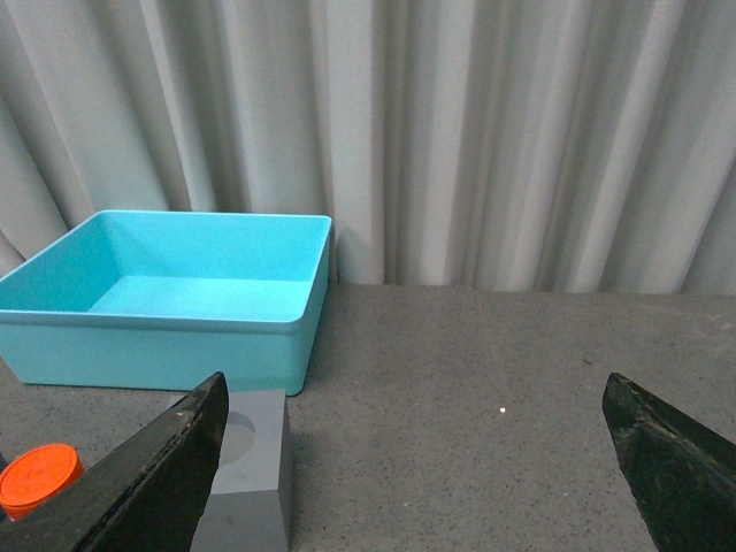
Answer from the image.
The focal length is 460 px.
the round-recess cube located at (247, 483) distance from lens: 29 centimeters.
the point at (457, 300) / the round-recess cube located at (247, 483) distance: 40 centimeters.
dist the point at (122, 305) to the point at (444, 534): 48 centimeters.
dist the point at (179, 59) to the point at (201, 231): 21 centimeters.
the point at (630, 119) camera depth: 52 centimeters.
